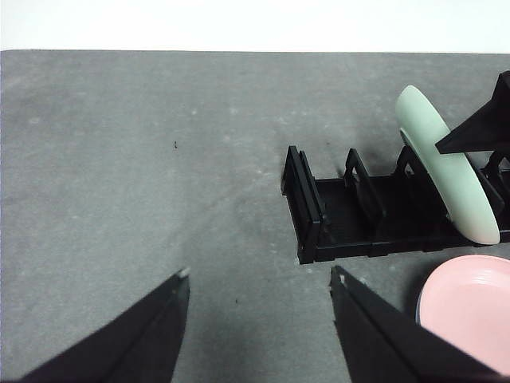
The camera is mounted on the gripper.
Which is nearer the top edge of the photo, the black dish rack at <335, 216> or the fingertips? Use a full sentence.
The black dish rack at <335, 216> is closer to the top edge than the fingertips.
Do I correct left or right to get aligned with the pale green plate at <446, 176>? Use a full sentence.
The pale green plate at <446, 176> lies to the gripper's right.
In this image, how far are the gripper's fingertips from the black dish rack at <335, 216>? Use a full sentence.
The Euclidean distance from the gripper fingertips to the black dish rack at <335, 216> is 34.9 centimeters.
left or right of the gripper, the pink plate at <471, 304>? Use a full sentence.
The lateral correction needed for the pink plate at <471, 304> is to the right.
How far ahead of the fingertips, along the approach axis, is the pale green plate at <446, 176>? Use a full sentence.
Ignoring sideways offset, the pale green plate at <446, 176> is ahead of the fingertips along the approach axis by 22.2 centimeters.
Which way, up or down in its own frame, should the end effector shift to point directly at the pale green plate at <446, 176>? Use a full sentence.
In the tool frame, pointing straight at the pale green plate at <446, 176> requires the gripper to move down.
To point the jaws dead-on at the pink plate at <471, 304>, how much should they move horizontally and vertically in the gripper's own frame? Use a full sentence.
The sideways and vertical offset from the gripper's axis to the pink plate at <471, 304> is 23.0 centimeters to the right and 18.5 centimeters down.
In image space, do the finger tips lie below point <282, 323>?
No.
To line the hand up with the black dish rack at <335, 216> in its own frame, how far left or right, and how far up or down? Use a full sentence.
The alignment correction needed for the black dish rack at <335, 216> in the gripper's frame is 9.3 centimeters to the right and 11.9 centimeters down.
